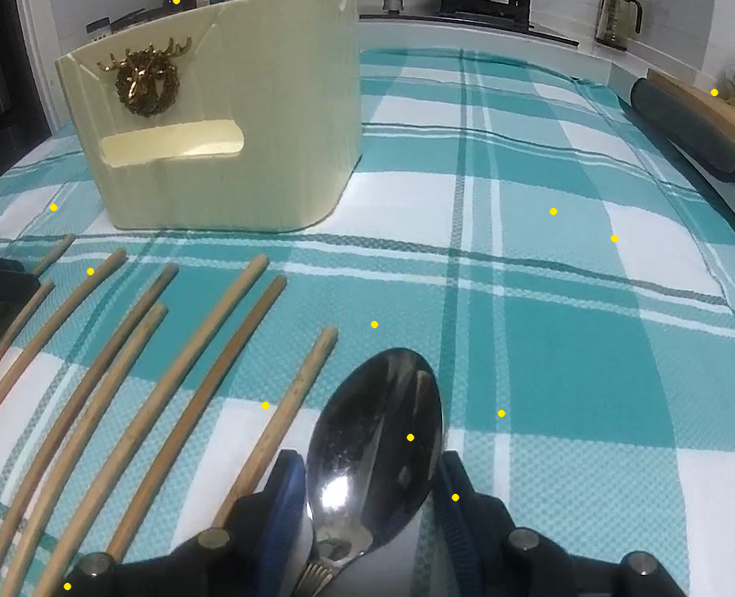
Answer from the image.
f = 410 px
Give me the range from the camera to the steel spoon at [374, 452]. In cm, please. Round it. 9
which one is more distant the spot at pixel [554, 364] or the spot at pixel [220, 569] spot at pixel [554, 364]
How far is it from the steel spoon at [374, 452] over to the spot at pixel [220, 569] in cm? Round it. 5
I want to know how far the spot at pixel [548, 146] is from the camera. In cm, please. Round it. 30
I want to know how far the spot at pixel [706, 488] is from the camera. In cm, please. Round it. 10
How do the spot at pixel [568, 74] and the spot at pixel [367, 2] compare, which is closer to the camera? spot at pixel [568, 74]
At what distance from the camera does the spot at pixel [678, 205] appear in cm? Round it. 26
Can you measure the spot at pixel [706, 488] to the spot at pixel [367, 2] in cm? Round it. 123
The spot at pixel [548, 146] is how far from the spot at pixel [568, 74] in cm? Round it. 36
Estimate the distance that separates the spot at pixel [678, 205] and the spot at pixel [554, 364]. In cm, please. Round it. 23
